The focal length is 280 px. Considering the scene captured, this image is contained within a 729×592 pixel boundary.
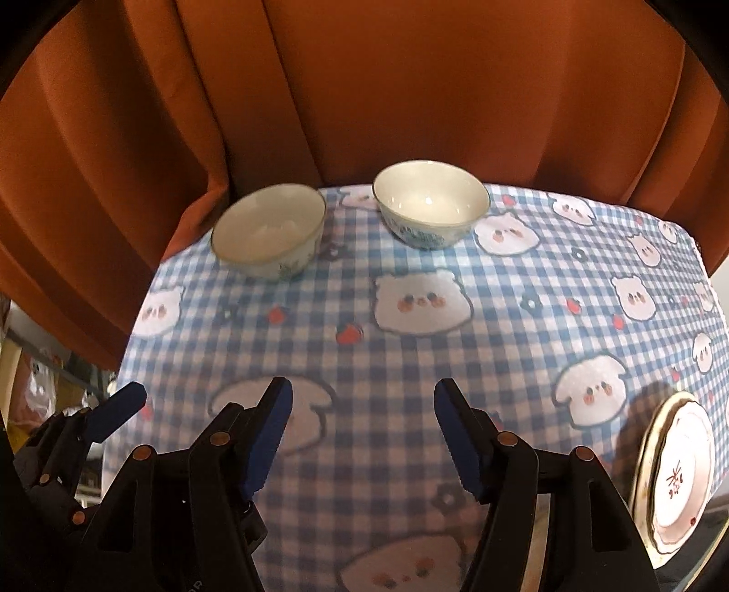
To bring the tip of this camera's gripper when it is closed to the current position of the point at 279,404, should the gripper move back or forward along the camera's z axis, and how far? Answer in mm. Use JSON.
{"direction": "back", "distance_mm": 31}

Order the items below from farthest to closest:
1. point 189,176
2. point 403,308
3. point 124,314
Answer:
point 124,314, point 189,176, point 403,308

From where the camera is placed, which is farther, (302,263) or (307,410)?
(302,263)

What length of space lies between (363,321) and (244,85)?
306 millimetres

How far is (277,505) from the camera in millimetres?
188

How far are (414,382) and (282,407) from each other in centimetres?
16.2

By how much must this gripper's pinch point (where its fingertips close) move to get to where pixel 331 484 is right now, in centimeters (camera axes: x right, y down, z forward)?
(-2.6, 10.4, 6.8)

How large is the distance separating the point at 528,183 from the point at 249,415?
49.5cm

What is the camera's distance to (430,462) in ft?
0.661

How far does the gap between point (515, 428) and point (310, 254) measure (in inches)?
10.04

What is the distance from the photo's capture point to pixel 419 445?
0.690 ft

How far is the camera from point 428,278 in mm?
297

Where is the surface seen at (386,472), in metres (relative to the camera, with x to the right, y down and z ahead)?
(0.020, 0.130, 0.201)

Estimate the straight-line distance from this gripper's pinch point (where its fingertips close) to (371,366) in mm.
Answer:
122

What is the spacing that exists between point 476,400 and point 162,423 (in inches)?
12.47

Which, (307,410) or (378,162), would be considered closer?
(307,410)

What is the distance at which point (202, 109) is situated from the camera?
22.8 cm

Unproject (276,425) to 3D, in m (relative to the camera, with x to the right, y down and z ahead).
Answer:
(-0.031, 0.040, 0.092)

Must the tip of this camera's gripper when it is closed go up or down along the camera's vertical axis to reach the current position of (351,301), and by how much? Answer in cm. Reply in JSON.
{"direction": "up", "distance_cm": 4.8}

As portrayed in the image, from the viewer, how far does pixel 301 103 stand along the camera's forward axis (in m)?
0.270

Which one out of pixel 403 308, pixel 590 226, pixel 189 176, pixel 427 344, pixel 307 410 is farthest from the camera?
pixel 189 176

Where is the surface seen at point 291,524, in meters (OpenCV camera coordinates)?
(-0.059, 0.176, 0.179)

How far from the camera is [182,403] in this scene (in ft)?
0.783

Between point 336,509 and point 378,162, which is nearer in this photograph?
point 336,509

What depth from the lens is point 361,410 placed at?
23.0 cm

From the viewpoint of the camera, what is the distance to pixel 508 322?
10.33 inches

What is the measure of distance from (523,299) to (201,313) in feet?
1.219
